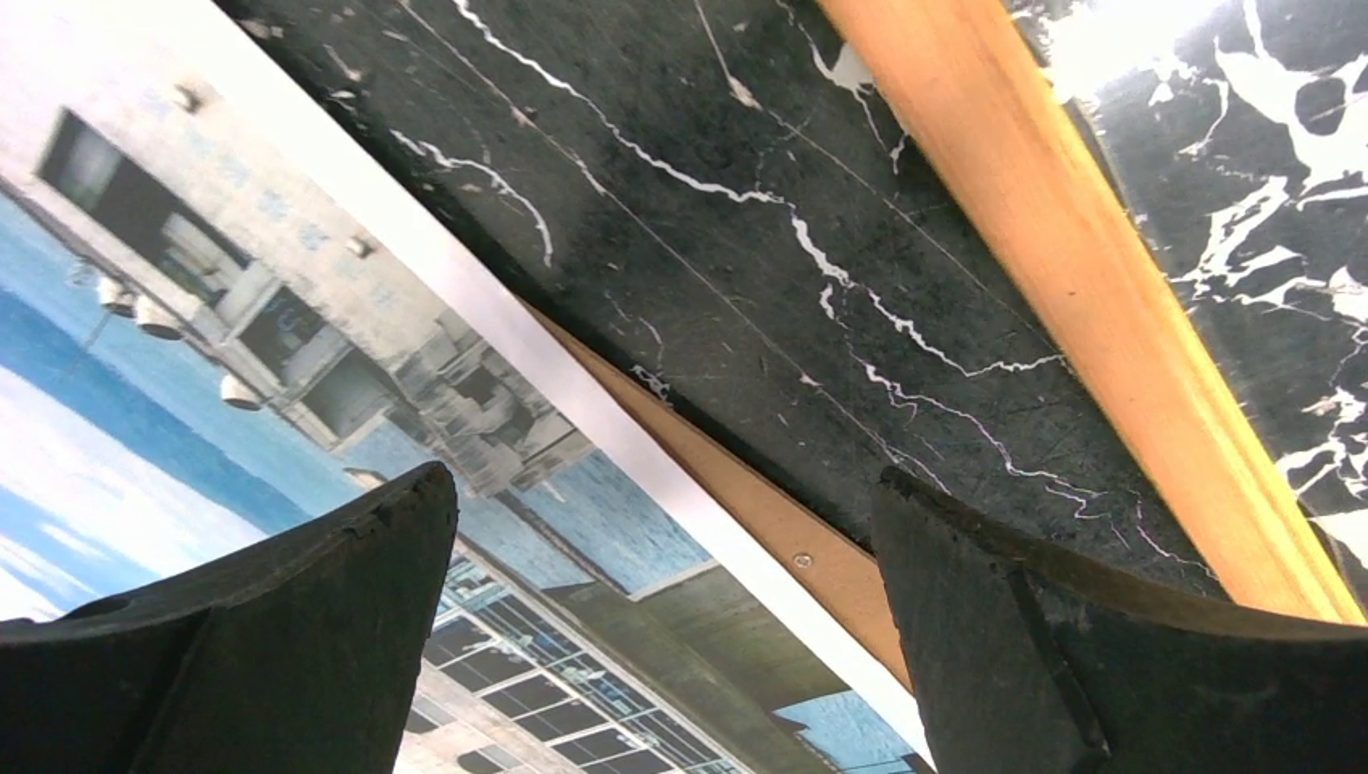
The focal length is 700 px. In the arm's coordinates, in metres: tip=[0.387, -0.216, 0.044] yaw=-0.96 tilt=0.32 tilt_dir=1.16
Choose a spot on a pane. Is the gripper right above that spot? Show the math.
Pane: at (529, 694)
Spot straight below the gripper: (675, 421)
Offset right in the image ≈ -0.051 m
Offset up in the image ≈ -0.129 m
Image right, in the arm's axes = (cos(yaw), sin(yaw)) = (cos(-0.96), sin(-0.96)) = (0.574, -0.819)
Image up, in the arm's axes = (-sin(yaw), cos(yaw)) = (0.819, 0.574)
Move = offset right * image right + offset up * image up = -0.051 * (0.574, -0.819) + (-0.129) * (0.819, 0.574) = (-0.135, -0.032) m
Target = tip + move = (0.387, -0.216) + (-0.135, -0.032) = (0.252, -0.248) m
Distance to move = sqrt((-0.135)^2 + (-0.032)^2) = 0.139 m
Lined up (within 0.02 m)? 0.139 >= 0.02, so no
